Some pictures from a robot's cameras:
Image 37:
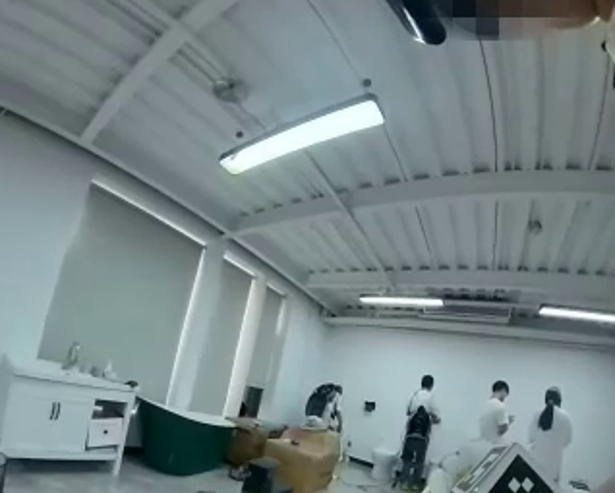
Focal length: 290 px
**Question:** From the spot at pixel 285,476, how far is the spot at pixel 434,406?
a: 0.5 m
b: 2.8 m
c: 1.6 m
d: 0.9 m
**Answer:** b

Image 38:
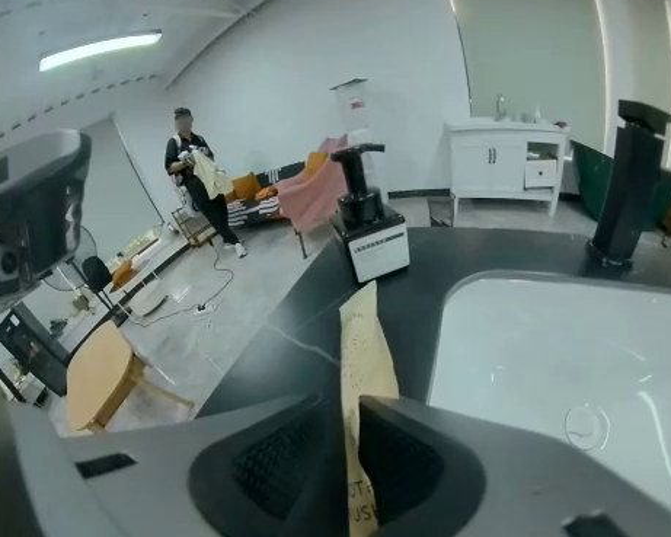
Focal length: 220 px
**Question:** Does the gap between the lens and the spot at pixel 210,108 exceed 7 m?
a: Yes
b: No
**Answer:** b

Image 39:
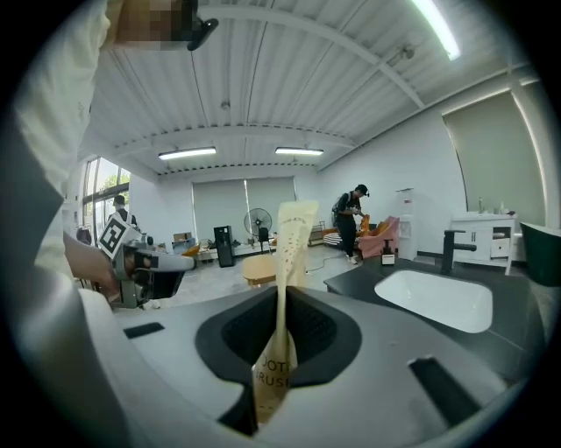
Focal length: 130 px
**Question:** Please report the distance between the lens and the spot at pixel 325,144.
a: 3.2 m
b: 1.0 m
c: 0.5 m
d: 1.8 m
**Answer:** a

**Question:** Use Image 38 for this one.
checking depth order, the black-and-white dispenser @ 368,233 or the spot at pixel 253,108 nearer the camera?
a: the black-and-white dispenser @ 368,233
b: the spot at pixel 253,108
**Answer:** a

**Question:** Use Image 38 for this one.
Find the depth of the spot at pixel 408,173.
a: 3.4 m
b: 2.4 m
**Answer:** b

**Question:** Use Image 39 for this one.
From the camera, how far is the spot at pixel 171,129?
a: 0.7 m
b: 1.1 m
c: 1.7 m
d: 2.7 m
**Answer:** c

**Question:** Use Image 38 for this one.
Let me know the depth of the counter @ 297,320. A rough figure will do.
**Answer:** 0.2 m.

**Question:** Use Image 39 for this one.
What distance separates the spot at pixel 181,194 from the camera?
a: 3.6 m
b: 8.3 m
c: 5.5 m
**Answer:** a

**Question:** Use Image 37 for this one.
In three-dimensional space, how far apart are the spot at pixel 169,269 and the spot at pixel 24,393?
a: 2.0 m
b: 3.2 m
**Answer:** a

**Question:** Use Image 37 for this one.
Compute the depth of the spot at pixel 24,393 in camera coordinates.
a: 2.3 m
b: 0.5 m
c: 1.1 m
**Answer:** c

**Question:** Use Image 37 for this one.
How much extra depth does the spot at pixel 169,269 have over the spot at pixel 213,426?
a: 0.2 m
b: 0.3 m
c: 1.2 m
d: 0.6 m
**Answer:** d

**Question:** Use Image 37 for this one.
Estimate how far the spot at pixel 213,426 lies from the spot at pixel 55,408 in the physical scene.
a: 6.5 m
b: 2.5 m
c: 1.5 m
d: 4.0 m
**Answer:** c

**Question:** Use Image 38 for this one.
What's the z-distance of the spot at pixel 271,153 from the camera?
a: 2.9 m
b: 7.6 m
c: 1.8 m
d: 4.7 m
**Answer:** a

